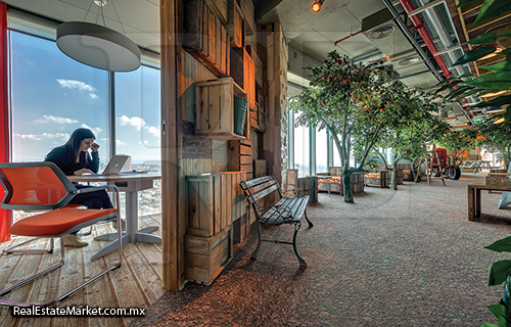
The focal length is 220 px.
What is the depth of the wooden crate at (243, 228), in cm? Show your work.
Opposite edges: (249, 212), (234, 244)
Actual size: about 42.3 cm
Size in pixels = sqrt((249 - 234)^2 + (244 - 212)^2) = 35 px
Depth = focal length * actual size / size in pixels = 220 * 42.3 / 35 = 265.9 cm
